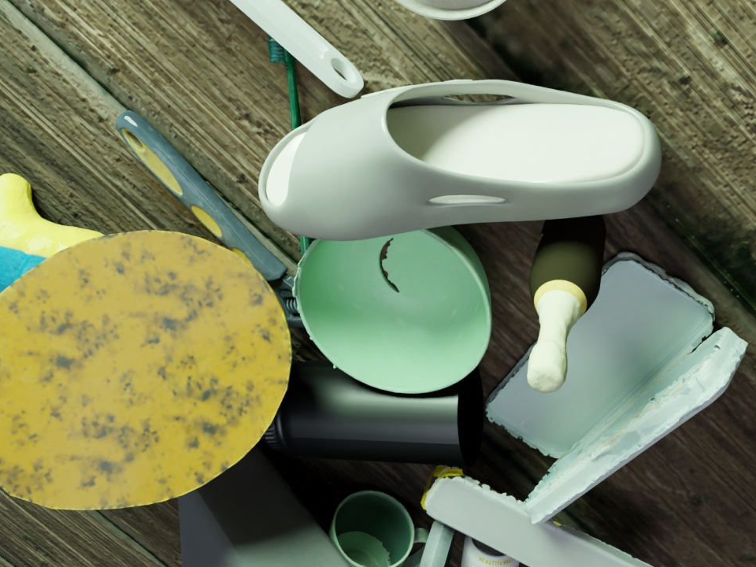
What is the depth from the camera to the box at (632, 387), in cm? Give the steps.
Edges: (532, 523), (743, 339)
Physical size across the view ~ 21.6 cm
Size in the image = sqrt((743 - 532)**2 + (523 - 339)**2) = 280 px
Focal length ~ 720 px
Depth = focal length * physical size / size in the image = 720 * 21.6 / 280 = 55.5 cm
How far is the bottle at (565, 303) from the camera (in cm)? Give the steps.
Edges: (574, 218), (547, 392)
Physical size across the view ~ 11.1 cm
Size in the image = sqrt((574 - 547)**2 + (392 - 218)**2) = 176 px
Depth = focal length * physical size / size in the image = 720 * 11.1 / 176 = 45.4 cm
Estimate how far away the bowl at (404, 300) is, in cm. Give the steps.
Edges: (298, 310), (491, 310)
Physical size across the view ~ 14.8 cm
Size in the image = 491 - 298 = 193 px
Depth = focal length * physical size / size in the image = 720 * 14.8 / 193 = 55.2 cm
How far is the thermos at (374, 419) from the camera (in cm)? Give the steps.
Edges: (280, 406), (484, 418)
Physical size across the view ~ 17.7 cm
Size in the image = sqrt((484 - 280)**2 + (418 - 406)**2) = 204 px
Depth = focal length * physical size / size in the image = 720 * 17.7 / 204 = 62.5 cm
